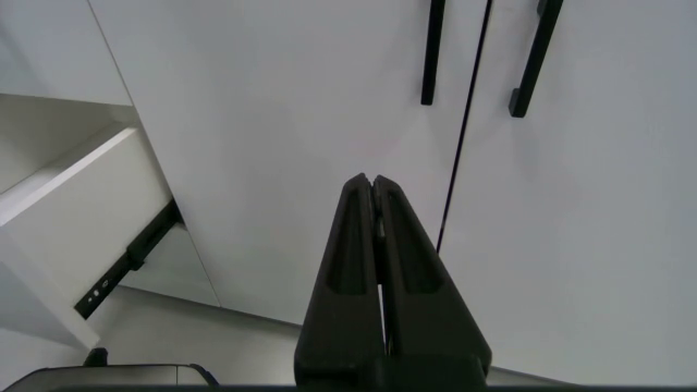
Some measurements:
What depth does the camera see pixel column 396, row 40 at? Tell me briefly.
Roughly 12.4 inches.
If you measured from the camera, would pixel column 502, row 39 or pixel column 137, row 139 be closer? Tell me briefly.
Looks like pixel column 502, row 39.
Estimate how far pixel column 502, row 39 lies from pixel column 514, row 304 in the physical scene. Tell me briefly.
It's about 14.5 inches.
Give me the depth of pixel column 606, row 297. Tell me briefly.
The depth is 17.7 inches.
Which of these is closer to the viewer: pixel column 514, row 304 or pixel column 230, row 84? Tell me briefly.
Closer: pixel column 230, row 84
How far into the scene is pixel column 618, row 111, counting from the camera? Tell me briefly.
About 12.3 inches from the camera.
